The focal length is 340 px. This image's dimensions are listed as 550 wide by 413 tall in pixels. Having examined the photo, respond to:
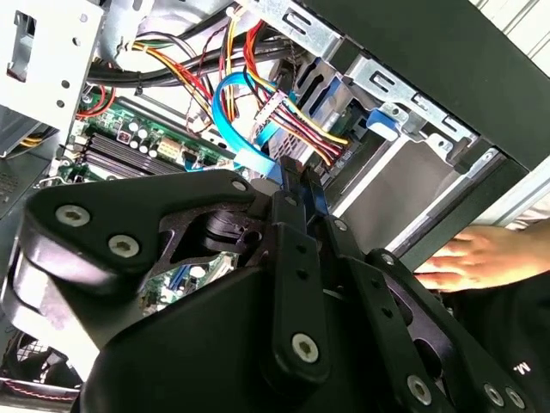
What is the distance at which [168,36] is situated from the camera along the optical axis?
26.5 cm

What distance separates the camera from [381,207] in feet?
0.914

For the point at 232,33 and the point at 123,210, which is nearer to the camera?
the point at 123,210

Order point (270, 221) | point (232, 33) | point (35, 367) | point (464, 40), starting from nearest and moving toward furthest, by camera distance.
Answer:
point (270, 221)
point (464, 40)
point (232, 33)
point (35, 367)

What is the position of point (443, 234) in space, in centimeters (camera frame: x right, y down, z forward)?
(10.6, 1.8, 21.2)

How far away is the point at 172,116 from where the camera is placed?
1.061 feet

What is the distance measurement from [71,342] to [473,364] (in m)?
0.095

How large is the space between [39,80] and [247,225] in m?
0.118

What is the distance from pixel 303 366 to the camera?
0.199 feet

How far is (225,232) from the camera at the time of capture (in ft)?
0.366

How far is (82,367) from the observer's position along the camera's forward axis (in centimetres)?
6.7

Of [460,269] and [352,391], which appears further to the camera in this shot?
[460,269]

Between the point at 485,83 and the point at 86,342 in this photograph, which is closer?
the point at 86,342

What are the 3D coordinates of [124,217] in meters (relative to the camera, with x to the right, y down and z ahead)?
(-0.034, 0.003, 0.077)

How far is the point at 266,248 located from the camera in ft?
0.326

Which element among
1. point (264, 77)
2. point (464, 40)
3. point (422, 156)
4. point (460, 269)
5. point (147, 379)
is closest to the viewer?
point (147, 379)

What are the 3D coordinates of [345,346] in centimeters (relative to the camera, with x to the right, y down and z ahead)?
(1.7, 3.3, 7.9)

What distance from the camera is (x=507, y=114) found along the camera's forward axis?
0.167 meters

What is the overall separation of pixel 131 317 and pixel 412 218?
197 mm

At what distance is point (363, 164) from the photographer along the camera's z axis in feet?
0.657

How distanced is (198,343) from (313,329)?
0.023m

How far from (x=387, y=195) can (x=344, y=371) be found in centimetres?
22.5

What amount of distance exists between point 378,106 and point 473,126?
0.048 metres
